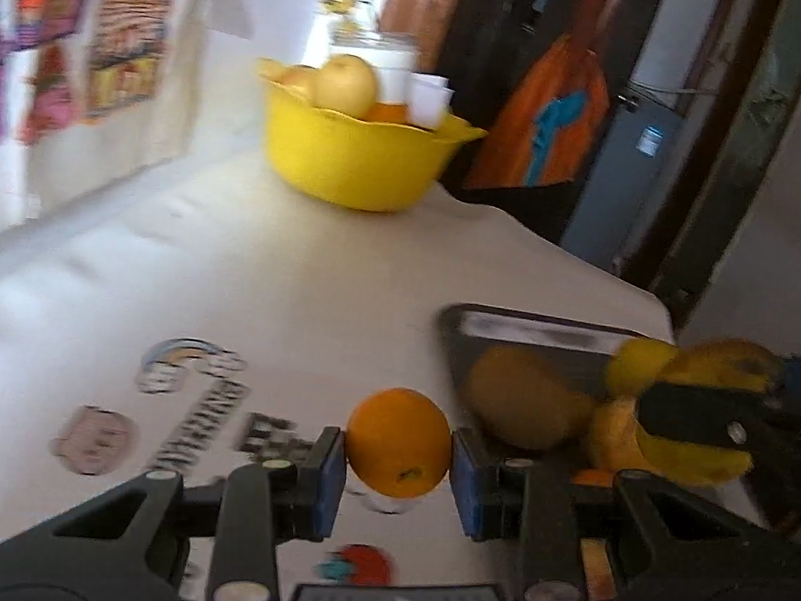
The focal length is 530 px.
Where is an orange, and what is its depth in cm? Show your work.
Location: (398, 438)
Opposite edges: (398, 388), (398, 497)
Size in the image = 497 - 388 = 109 px
True size ≈ 3.2 cm
Depth = focal length * true size / size in the image = 530 * 3.2 / 109 = 15.6 cm
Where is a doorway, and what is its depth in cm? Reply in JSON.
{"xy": [743, 132], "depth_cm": 186.0}
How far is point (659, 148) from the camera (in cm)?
173.5
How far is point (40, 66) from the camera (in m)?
0.215
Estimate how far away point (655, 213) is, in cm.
223.0
